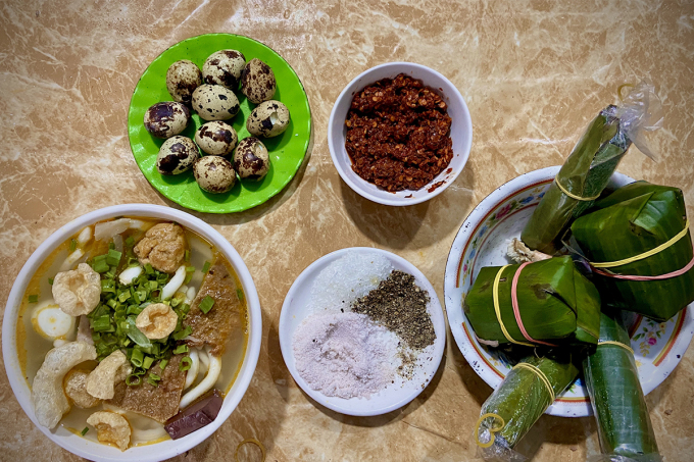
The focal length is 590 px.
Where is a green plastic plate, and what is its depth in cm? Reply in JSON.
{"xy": [277, 146], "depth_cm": 50.0}
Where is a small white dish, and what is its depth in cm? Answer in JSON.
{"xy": [390, 392], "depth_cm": 47.9}
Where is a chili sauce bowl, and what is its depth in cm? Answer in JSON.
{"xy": [455, 134], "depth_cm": 48.3}
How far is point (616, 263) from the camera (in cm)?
40.3
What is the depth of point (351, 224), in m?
0.512
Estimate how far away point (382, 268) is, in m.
0.479
